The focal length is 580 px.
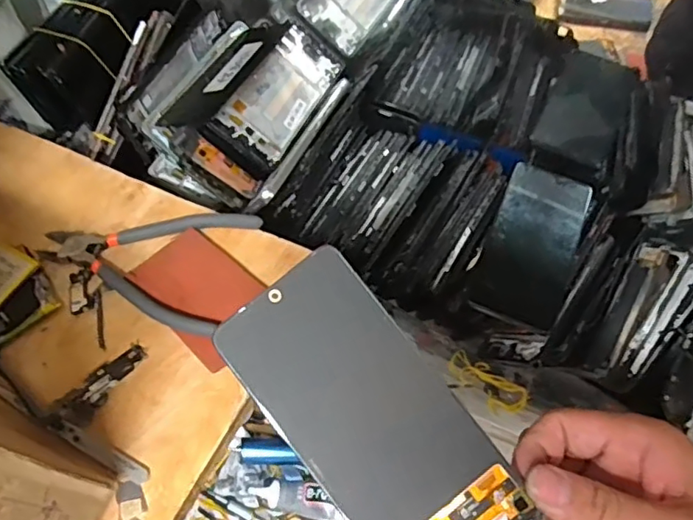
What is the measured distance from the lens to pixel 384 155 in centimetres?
57.8

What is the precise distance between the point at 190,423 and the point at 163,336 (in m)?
0.062

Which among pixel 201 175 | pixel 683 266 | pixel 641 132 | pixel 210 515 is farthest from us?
pixel 210 515

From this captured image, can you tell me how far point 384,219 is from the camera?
0.538m

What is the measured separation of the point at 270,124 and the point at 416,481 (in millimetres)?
347

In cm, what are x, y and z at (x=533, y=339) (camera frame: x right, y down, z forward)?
(16.0, 6.8, 49.6)

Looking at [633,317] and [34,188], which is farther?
[633,317]

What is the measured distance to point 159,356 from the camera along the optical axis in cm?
36.6

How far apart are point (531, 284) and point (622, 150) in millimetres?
198

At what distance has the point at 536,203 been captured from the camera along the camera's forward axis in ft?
2.079

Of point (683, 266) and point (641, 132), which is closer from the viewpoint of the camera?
point (683, 266)

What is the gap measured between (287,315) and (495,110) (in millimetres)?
407

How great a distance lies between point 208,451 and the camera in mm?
338

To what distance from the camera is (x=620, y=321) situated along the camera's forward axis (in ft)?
1.648

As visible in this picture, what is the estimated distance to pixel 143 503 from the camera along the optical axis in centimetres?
32.3

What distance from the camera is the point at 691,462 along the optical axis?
0.257 meters

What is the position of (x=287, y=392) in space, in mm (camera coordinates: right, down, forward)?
(-27, 61, 266)

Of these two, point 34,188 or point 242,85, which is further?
point 242,85

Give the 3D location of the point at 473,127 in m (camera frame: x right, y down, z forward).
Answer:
(0.128, -0.133, 0.583)

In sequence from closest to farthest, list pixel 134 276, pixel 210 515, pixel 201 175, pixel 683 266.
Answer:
1. pixel 134 276
2. pixel 201 175
3. pixel 683 266
4. pixel 210 515

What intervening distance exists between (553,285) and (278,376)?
12.73 inches

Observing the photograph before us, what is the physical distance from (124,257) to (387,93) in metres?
0.348

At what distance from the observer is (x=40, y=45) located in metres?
0.490
